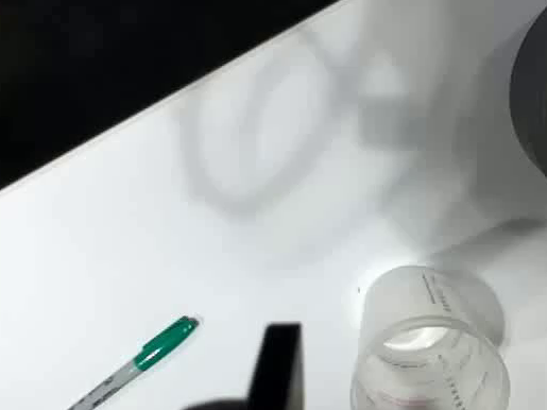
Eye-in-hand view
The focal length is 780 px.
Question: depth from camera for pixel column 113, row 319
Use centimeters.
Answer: About 55.9 centimeters.

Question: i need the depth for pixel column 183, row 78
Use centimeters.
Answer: The camera is 133.7 centimeters from pixel column 183, row 78.

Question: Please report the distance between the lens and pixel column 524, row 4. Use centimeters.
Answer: Estimated at 48.4 centimeters.

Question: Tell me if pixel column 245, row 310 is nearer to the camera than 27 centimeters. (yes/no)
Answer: no

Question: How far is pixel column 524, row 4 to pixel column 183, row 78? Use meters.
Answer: approx 0.908 meters

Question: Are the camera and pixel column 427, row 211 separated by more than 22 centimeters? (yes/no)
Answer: yes

